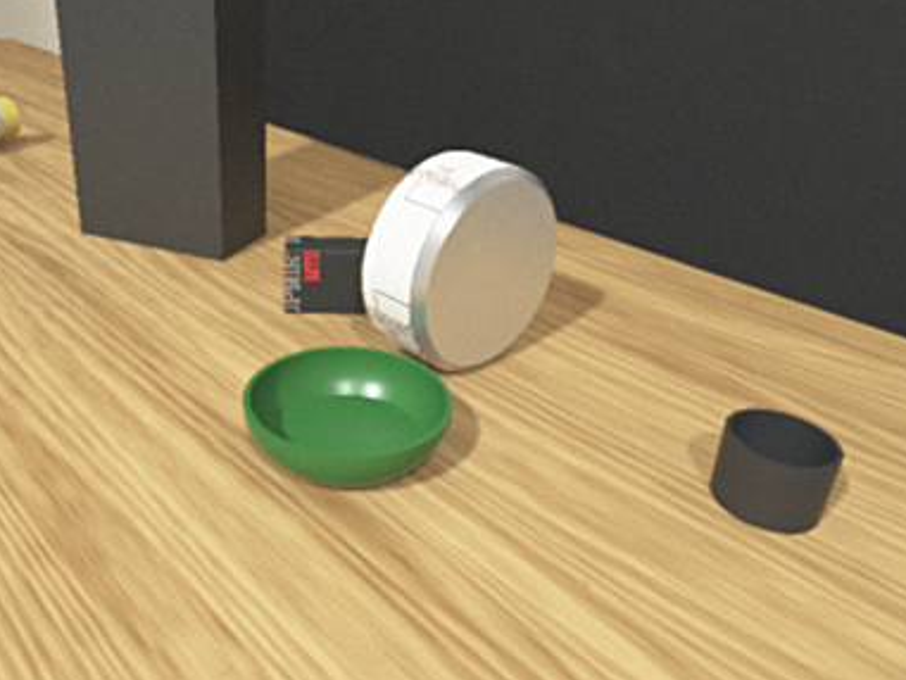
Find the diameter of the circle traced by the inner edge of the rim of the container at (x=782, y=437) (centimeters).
3.1
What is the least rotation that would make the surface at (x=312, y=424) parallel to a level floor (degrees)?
0
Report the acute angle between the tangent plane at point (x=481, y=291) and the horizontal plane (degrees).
90
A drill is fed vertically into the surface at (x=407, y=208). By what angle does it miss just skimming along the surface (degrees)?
42
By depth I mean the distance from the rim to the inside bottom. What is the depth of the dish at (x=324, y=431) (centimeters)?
1.6
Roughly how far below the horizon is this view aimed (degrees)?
27
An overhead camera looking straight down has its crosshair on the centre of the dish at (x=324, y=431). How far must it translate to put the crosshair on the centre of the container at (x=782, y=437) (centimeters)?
13.9
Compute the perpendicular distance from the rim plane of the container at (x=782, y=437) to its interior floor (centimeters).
2.0
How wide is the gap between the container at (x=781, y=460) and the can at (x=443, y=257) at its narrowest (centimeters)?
9.5
